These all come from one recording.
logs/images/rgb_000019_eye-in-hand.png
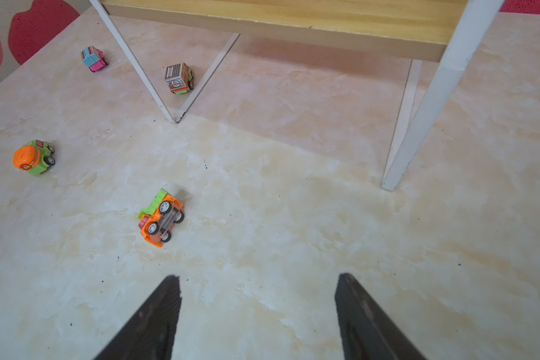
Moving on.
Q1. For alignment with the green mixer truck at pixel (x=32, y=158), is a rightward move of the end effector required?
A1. No

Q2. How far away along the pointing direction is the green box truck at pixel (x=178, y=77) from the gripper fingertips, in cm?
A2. ~29.6 centimeters

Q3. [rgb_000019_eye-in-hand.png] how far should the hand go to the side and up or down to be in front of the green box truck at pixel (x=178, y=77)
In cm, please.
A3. 10.7 centimeters to the left and 0.8 centimeters up

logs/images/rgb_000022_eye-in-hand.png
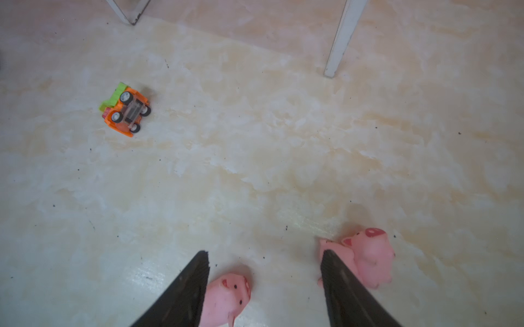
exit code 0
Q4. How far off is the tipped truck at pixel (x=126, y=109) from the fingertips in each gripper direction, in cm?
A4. 14.8 centimeters to the left, 4.0 centimeters up and 13.9 centimeters forward

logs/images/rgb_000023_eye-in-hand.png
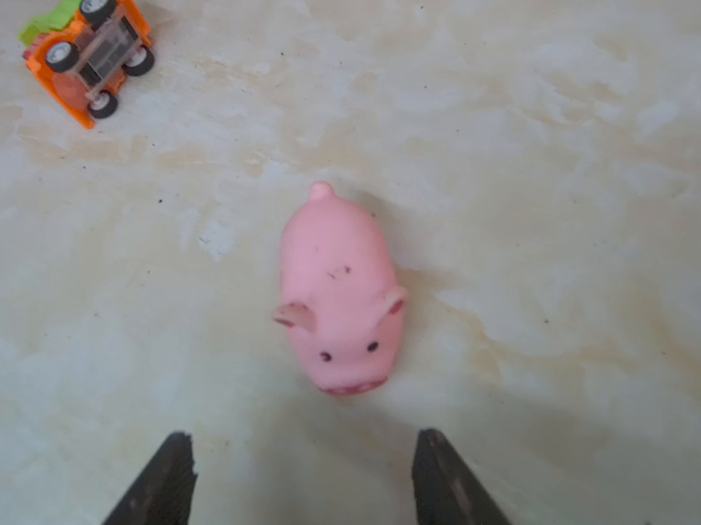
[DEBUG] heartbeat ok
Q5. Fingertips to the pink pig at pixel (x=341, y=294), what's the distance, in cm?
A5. ~3.3 centimeters

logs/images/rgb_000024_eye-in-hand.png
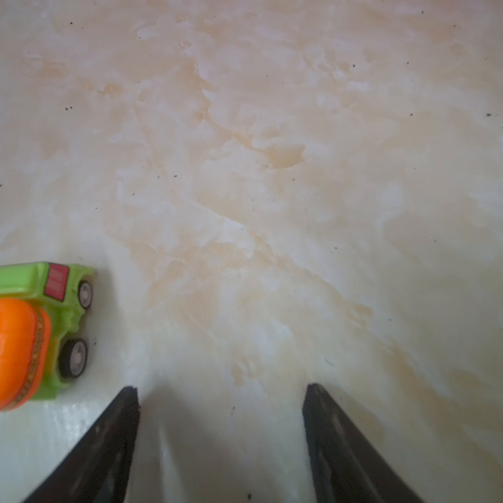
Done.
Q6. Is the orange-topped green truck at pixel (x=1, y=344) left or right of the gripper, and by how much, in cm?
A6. 6.5 centimeters to the left

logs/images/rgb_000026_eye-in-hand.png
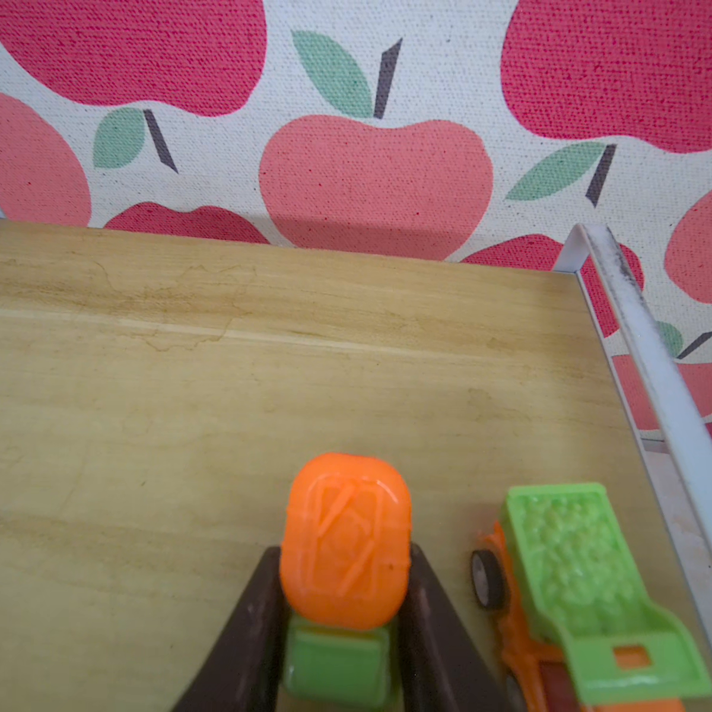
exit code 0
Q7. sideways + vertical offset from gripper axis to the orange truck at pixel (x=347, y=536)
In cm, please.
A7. 0.2 centimeters to the right and 2.2 centimeters up

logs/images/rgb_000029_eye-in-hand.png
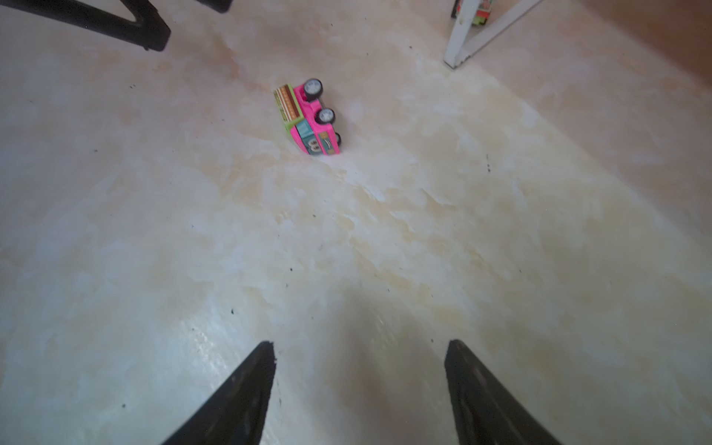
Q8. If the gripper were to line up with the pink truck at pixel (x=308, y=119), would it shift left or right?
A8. Left

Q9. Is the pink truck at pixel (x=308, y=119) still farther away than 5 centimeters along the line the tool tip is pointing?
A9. Yes

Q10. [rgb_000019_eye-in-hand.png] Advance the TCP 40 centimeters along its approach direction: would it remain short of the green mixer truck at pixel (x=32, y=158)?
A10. No

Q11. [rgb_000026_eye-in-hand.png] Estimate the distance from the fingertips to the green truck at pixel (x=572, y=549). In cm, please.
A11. ~5.3 centimeters

